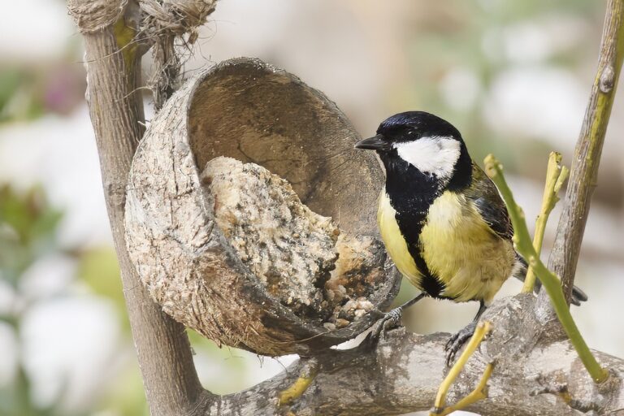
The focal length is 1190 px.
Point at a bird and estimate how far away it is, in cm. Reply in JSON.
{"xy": [443, 216], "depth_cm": 44.9}
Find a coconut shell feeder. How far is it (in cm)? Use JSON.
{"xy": [259, 214], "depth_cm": 44.5}
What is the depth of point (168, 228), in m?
0.400
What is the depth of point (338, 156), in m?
0.484
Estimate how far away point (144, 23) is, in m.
0.437
